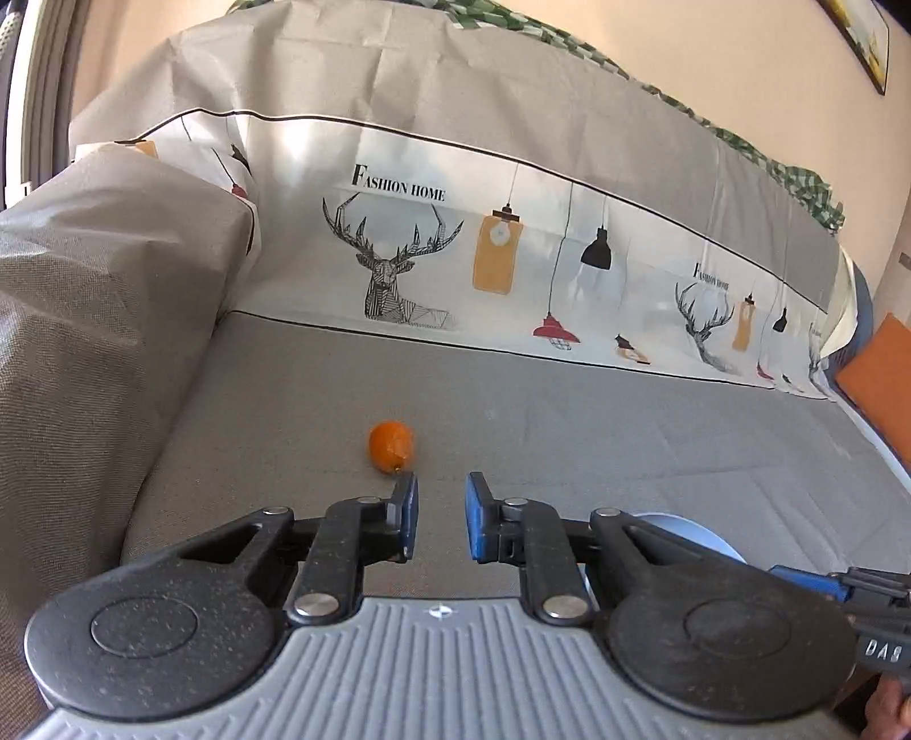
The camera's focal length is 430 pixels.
Input: More than 1 cm wide: is that true of the small orange fruit?
Output: yes
